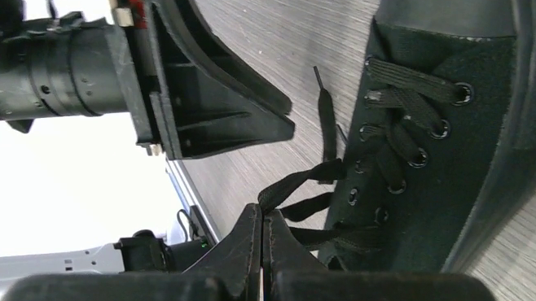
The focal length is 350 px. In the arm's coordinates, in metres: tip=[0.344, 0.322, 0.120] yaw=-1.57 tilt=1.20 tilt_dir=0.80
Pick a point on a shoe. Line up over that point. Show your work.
Shoe: at (463, 113)
Where the gripper would land: (357, 196)
Offset right in the image ≈ 0.042 m
Offset up in the image ≈ 0.041 m
Image right, in the arm's axes = (cos(yaw), sin(yaw)) = (cos(-1.57), sin(-1.57)) = (0.001, -1.000)
Image up, in the arm's axes = (-sin(yaw), cos(yaw)) = (1.000, 0.001)
Move = offset right × image right + offset up × image up = 0.042 × (0.001, -1.000) + 0.041 × (1.000, 0.001) = (0.041, -0.042) m
Target = tip + move = (0.344, 0.322) + (0.041, -0.042) = (0.385, 0.280) m
Length of the move = √(0.041² + (-0.042)²) = 0.059 m
Lined up before the move (within 0.02 m)? 0.059 ≥ 0.02, so no
